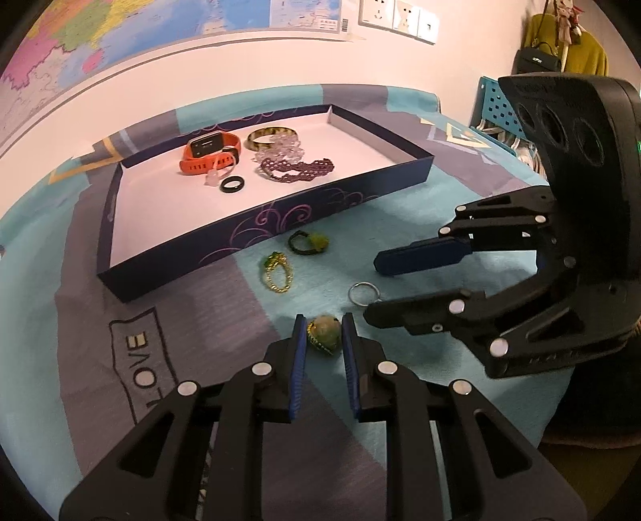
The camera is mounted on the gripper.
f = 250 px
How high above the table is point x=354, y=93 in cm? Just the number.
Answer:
2.0
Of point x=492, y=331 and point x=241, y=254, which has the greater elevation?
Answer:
point x=492, y=331
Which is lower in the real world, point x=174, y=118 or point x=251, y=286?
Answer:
point x=251, y=286
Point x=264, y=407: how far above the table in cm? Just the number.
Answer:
4.4
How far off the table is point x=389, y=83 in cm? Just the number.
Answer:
4.4
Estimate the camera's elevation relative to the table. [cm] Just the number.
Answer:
12.4
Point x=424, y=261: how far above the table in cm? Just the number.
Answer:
1.9
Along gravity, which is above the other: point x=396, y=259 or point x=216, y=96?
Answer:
point x=216, y=96
